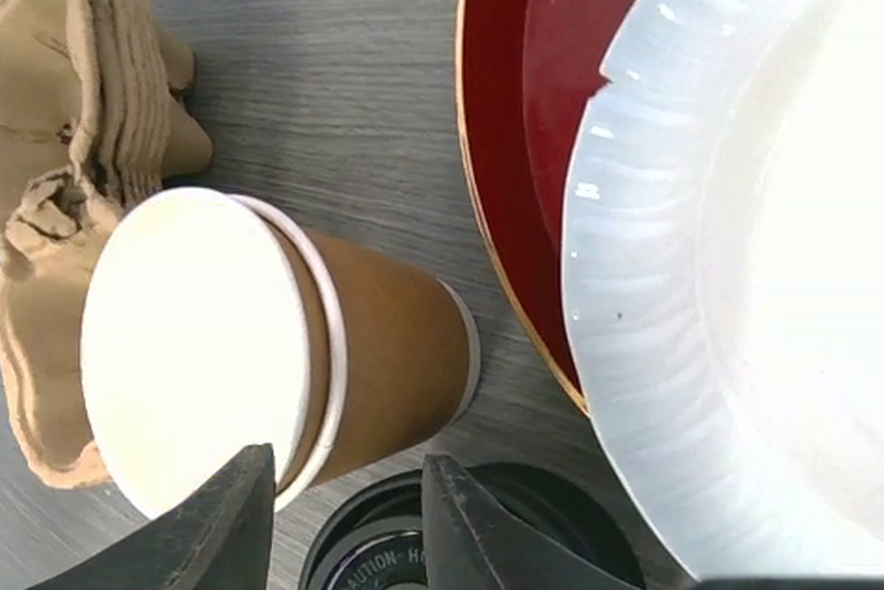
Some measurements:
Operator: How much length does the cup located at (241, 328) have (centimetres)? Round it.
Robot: ~12 cm.
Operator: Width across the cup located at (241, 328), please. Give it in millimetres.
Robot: ~71 mm.
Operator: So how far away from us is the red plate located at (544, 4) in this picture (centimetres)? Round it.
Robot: ~22 cm.
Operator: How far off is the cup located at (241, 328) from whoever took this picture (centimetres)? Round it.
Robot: ~17 cm.
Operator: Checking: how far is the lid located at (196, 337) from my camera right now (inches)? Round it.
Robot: ~7 in.
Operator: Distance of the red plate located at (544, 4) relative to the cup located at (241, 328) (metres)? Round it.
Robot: ~0.14 m.
